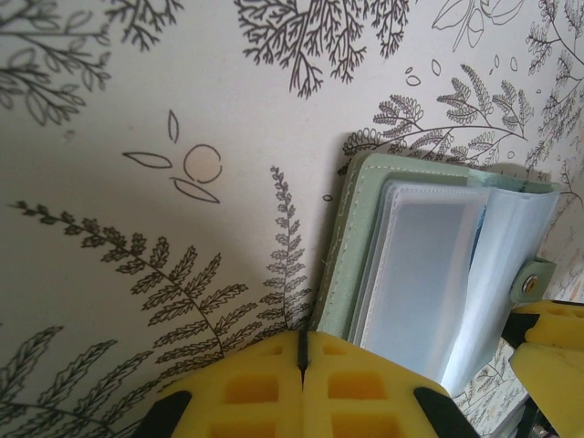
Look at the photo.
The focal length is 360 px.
Between the spot at [385, 236] and the spot at [376, 374], how far is it in mm? Number only. Answer: 35
Could you estimate how far the spot at [376, 374] is from the camera in mm? Number only. Answer: 69
The spot at [385, 236] or the spot at [284, 81], farther from camera? Answer: spot at [385, 236]
In this photo, does the spot at [125, 333] lie less than 52 millimetres from the point the shot was taken from? Answer: No
I'd like the distance from the camera to the spot at [233, 137]. (in mm) Number only. Answer: 67
Find the depth of the spot at [456, 342]. (in mm) Number only. Answer: 144
Depth estimate for the spot at [485, 165], please. (in mm) Number only. Answer: 134
